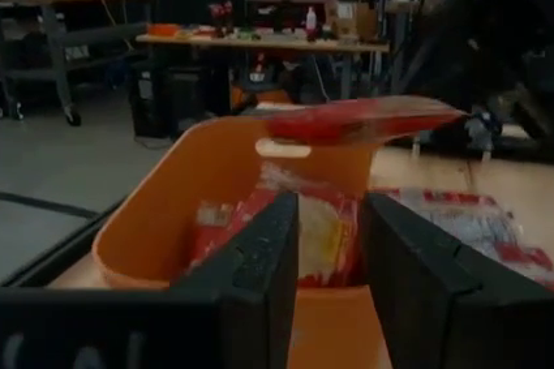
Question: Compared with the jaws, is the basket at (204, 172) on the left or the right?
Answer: left

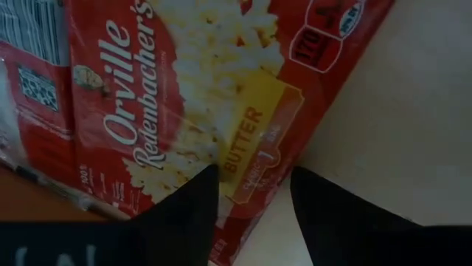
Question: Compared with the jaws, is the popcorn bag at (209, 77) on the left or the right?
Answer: left

